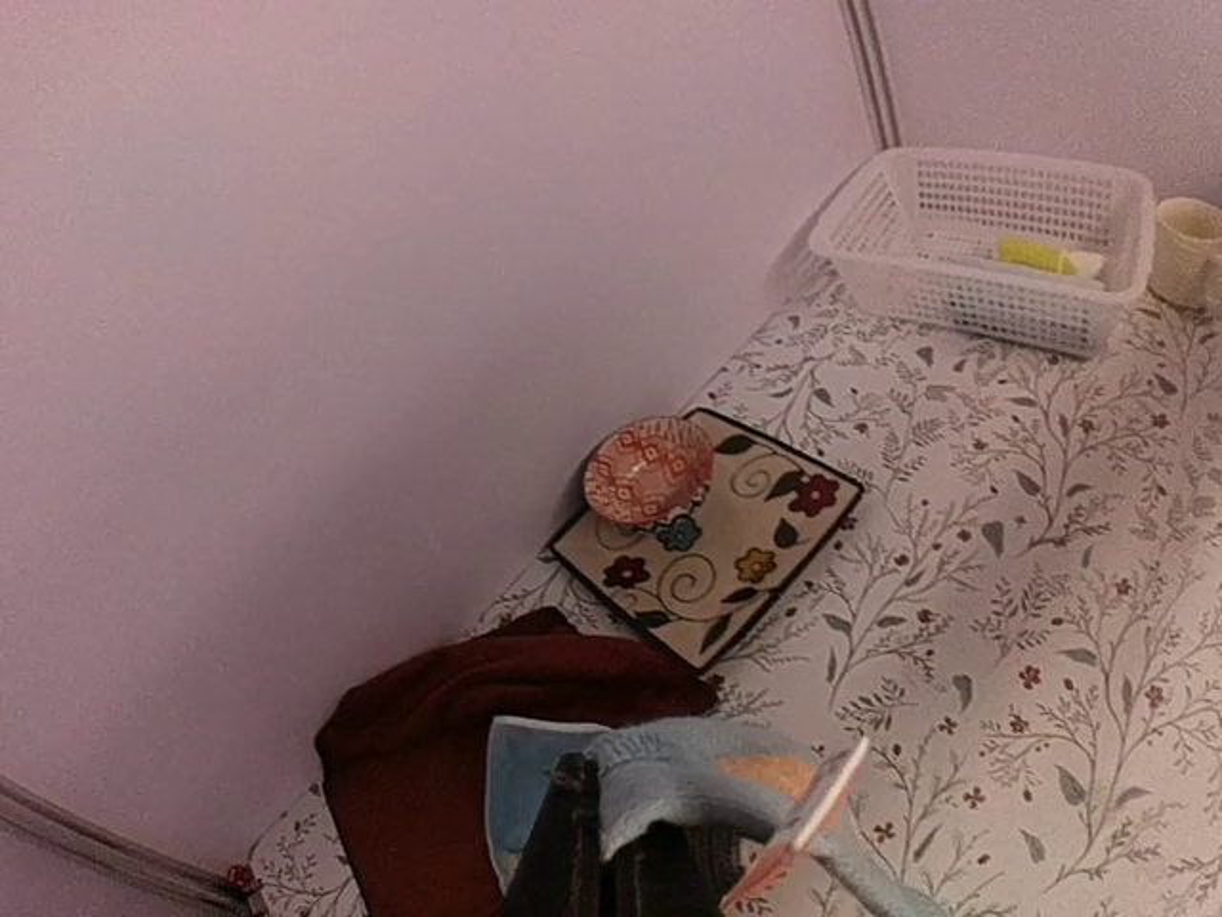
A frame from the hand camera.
> To move the white plastic basket seen at (919, 209) toward the middle of the image, do I slide it left or right?
Left.
> Could the gripper sweep through the whole right half of the photo and hit the part of the dark red towel seen at (405, 740)?
No.
> On a crowded shelf, which would be easier to squeeze into a gap, the white plastic basket seen at (919, 209) or the patterned bowl seen at (652, 469)?
The patterned bowl.
